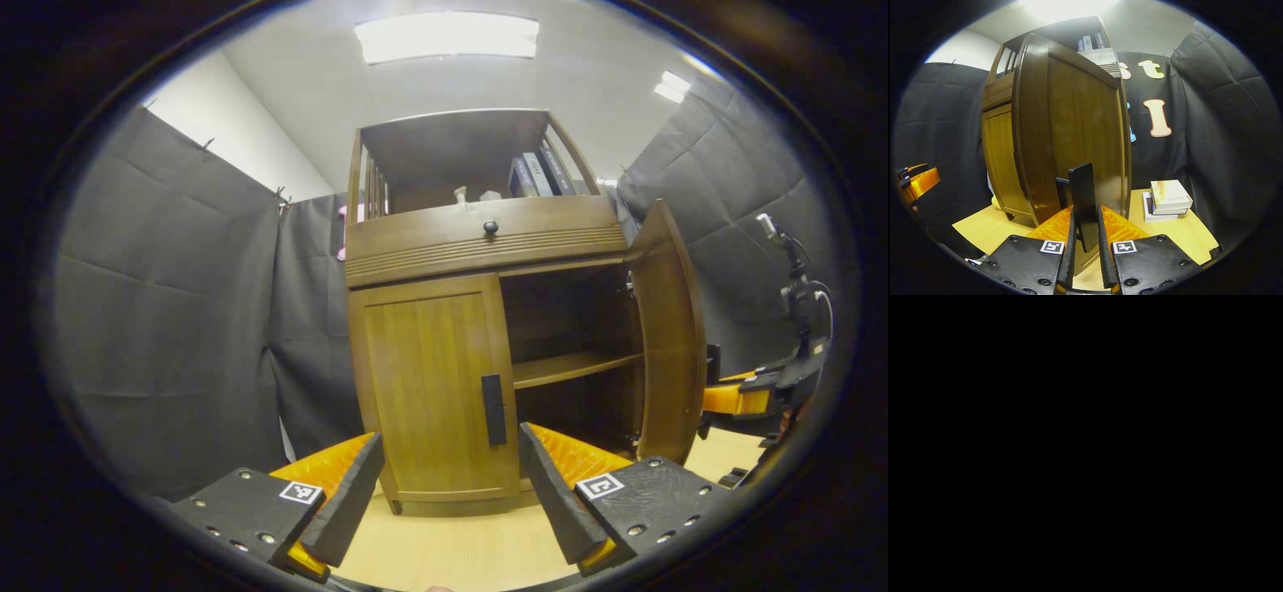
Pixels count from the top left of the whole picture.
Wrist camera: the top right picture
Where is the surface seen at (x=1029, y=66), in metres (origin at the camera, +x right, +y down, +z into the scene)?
(-0.063, -0.102, 0.110)

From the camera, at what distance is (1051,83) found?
14.3 cm

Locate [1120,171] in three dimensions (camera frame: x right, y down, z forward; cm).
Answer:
(8.9, 7.2, 33.1)

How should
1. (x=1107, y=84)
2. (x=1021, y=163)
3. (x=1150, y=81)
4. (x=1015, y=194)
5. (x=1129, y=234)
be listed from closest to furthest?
(x=1129, y=234) < (x=1021, y=163) < (x=1107, y=84) < (x=1015, y=194) < (x=1150, y=81)

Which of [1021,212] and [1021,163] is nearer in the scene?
[1021,163]

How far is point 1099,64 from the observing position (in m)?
0.314

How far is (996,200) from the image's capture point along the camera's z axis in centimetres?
54.4

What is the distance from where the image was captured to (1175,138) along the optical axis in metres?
0.818

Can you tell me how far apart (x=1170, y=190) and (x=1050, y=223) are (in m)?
0.615

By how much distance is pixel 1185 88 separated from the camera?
72.5cm

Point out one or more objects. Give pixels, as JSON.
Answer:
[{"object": "table", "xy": [1193, 237]}]

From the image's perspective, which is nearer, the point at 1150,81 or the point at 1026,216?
the point at 1026,216

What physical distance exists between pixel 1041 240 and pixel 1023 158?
85 millimetres

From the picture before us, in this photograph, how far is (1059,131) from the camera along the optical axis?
6.18 inches

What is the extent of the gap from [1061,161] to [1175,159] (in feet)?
3.234

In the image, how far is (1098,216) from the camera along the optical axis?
10.8 cm

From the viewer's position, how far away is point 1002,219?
0.489 m

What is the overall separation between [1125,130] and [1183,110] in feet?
2.759
